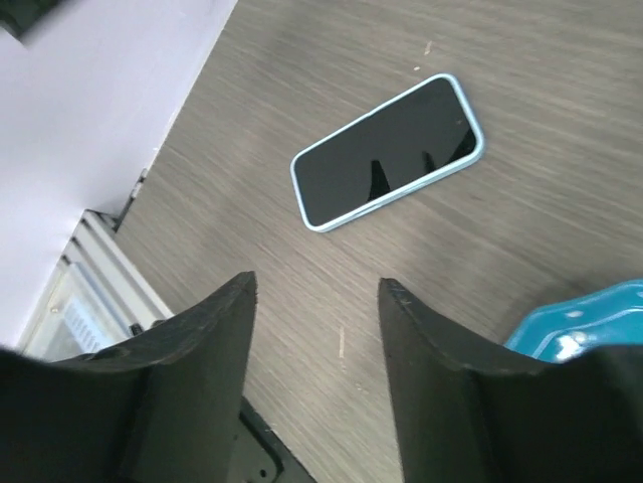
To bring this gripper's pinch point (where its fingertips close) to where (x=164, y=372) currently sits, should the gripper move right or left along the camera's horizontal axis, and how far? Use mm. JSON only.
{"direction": "left", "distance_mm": 25}

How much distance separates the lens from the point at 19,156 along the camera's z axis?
431 millimetres

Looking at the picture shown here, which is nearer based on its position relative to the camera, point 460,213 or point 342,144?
point 460,213

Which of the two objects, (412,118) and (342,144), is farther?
(342,144)

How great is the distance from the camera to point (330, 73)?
355 millimetres

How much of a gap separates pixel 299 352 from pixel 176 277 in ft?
0.562

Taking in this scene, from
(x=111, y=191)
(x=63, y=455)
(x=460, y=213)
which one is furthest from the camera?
(x=111, y=191)

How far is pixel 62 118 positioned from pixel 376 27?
35.9 centimetres

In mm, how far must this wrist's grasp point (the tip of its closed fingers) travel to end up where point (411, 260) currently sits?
160

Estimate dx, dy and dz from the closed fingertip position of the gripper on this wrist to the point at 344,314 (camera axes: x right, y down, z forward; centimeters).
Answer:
(2.0, 4.0, 16.4)

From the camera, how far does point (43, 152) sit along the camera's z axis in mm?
446

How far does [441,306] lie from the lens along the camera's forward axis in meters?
0.278

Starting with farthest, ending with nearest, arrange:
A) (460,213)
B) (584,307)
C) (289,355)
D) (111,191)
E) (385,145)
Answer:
1. (111,191)
2. (289,355)
3. (385,145)
4. (460,213)
5. (584,307)

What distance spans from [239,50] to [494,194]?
308 mm

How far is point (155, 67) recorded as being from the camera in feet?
1.581

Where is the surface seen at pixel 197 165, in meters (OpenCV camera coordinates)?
(-0.136, -0.082, 0.425)

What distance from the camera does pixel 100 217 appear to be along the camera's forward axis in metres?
0.523

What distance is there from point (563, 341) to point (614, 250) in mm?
63

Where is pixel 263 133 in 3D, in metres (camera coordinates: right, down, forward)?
(-0.058, -0.105, 0.384)

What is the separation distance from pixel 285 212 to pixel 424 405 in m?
0.282

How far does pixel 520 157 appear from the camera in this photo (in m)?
0.266

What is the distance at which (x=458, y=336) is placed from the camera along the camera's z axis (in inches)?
3.48

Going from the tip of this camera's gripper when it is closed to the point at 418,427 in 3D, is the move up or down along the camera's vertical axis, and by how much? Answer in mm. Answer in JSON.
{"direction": "down", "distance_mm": 26}

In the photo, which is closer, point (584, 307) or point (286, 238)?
point (584, 307)

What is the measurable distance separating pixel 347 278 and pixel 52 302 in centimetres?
43.8

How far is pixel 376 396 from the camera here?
11.47 inches

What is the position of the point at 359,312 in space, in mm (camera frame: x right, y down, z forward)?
(28, 56, 308)
